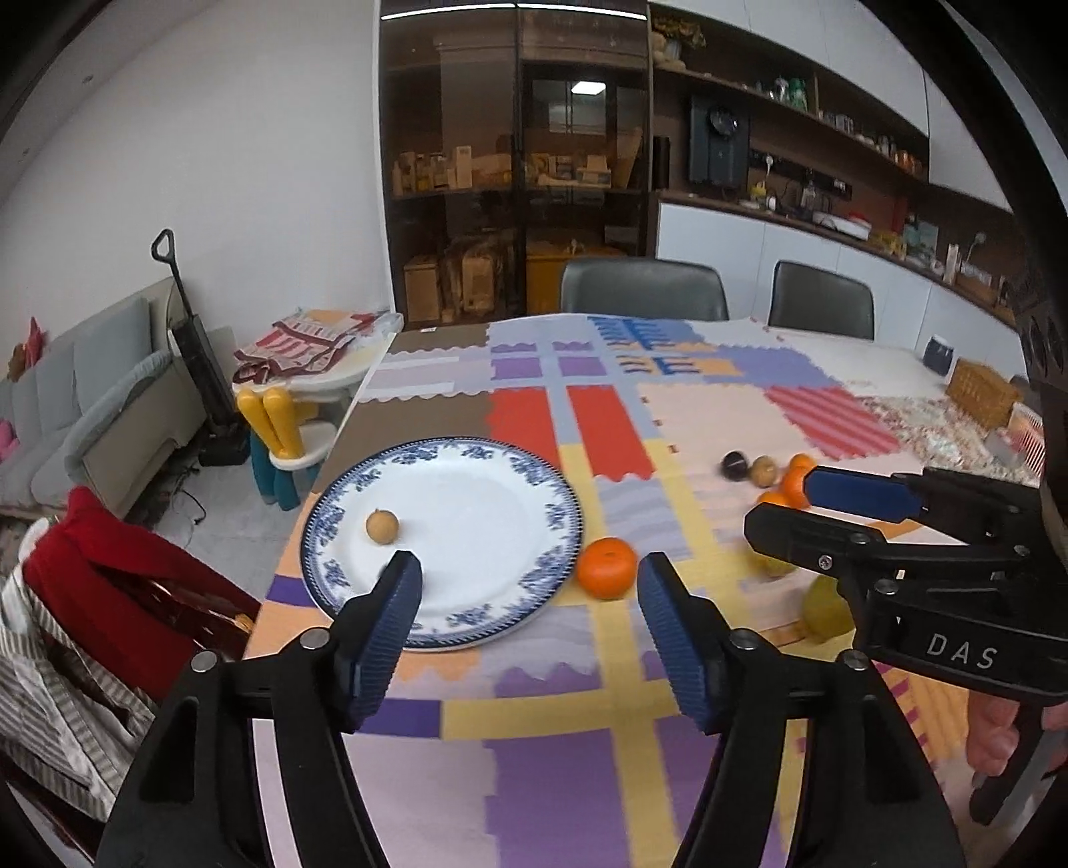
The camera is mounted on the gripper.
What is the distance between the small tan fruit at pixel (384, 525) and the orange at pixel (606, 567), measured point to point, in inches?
Roughly 6.1 inches.

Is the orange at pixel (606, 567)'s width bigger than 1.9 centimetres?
Yes.

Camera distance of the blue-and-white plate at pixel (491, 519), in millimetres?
Roughly 317 millimetres.

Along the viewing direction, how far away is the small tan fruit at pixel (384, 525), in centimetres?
Roughly 27.5 centimetres.

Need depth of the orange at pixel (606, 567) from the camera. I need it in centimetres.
Roughly 24.5 centimetres.

